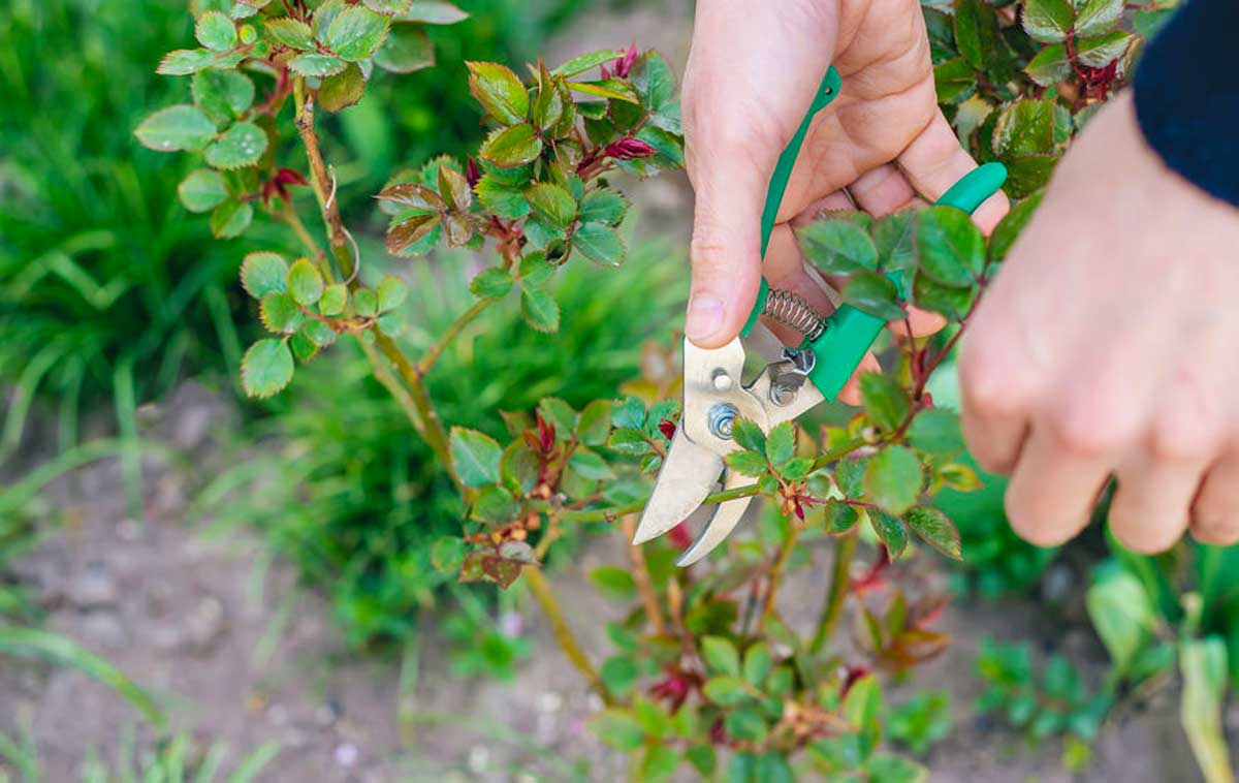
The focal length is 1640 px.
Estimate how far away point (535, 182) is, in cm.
52.6
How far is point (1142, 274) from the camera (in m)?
0.43
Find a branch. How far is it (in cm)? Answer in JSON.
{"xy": [565, 632], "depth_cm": 68.4}
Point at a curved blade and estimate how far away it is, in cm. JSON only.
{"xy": [677, 487], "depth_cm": 55.1}
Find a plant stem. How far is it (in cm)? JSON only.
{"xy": [348, 271], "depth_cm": 56.7}
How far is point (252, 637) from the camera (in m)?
0.90
